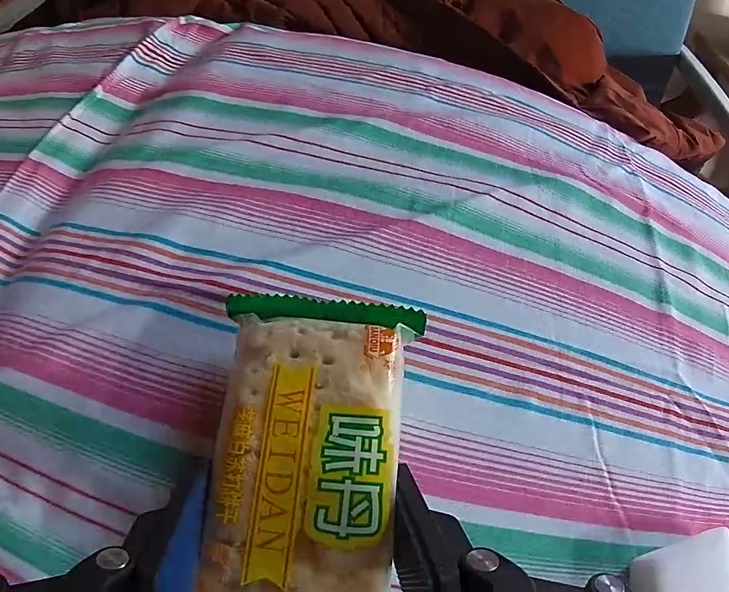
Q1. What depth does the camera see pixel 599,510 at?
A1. ~0.140m.

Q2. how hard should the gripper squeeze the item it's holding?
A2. Gently, it could crumble.

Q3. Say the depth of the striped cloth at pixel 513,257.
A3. ~0.194m.

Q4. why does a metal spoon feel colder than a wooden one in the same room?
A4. Metal conducts heat away from your hand faster than wood does.

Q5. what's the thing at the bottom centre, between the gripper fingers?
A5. It's a packaged biscuit or cracker in a clear wrapper with green and yellow printing.

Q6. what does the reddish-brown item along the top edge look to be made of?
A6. Soft, wrinkled fabric.

